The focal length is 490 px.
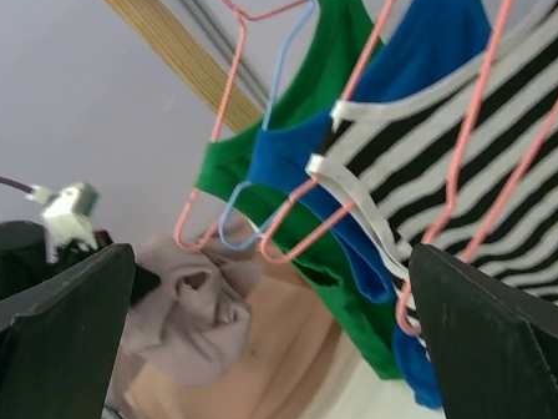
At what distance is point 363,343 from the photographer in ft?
1.961

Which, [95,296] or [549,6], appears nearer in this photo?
[95,296]

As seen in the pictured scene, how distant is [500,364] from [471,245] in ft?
1.218

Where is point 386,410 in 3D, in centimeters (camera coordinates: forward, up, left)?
(64.4, -26.1, -14.0)

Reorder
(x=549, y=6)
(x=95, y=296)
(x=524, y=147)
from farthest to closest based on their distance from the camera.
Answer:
(x=524, y=147) → (x=549, y=6) → (x=95, y=296)

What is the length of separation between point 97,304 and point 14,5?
83.5 centimetres

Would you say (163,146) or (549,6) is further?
(163,146)

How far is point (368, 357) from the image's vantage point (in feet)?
2.004

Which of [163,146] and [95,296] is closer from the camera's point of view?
[95,296]

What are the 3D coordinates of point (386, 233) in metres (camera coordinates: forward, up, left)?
(0.404, -0.020, -0.089)

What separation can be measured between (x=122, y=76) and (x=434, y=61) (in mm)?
645

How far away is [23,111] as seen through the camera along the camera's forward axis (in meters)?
0.800

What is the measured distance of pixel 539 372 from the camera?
0.077 metres

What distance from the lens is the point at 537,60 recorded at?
15.18 inches

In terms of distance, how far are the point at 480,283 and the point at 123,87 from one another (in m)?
0.906

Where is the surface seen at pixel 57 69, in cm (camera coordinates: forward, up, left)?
(82.6, 24.2, 38.2)

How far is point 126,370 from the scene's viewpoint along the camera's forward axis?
832 millimetres

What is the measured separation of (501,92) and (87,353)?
377mm

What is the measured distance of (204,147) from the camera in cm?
104.6

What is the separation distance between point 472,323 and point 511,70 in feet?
1.120

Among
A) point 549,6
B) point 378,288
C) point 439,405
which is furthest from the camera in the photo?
point 439,405

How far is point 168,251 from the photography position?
0.634 metres

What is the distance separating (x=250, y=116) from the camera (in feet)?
2.232
